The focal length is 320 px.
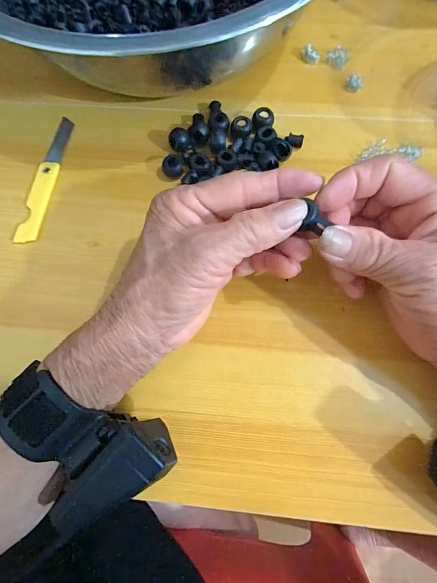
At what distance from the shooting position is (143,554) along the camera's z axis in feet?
1.080

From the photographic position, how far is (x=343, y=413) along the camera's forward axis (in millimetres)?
207

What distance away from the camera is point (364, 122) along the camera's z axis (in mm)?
262

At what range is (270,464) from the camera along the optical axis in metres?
0.203

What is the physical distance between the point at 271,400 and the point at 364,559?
25.77 inches

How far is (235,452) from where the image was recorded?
20.5cm

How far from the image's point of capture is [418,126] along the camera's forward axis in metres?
0.259

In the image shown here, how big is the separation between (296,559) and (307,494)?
0.330 m

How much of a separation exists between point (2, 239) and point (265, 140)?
220 millimetres

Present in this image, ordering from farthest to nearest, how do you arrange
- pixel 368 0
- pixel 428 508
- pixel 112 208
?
pixel 368 0, pixel 112 208, pixel 428 508

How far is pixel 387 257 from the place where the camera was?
15.8 cm

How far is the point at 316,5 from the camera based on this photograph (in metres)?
0.294

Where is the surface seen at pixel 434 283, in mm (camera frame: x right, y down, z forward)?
(101, -4, 147)

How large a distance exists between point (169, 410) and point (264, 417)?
63mm

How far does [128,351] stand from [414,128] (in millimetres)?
282

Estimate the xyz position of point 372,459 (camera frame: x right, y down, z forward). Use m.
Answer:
(0.097, 0.107, 0.200)

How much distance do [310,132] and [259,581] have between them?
492mm

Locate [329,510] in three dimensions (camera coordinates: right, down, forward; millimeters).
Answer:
(69, 136, 195)

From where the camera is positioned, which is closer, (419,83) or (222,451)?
(222,451)

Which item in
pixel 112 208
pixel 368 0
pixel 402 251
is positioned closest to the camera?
pixel 402 251

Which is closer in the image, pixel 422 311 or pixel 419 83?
pixel 422 311

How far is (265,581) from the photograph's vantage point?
37.9cm

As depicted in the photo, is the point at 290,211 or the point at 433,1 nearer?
the point at 290,211
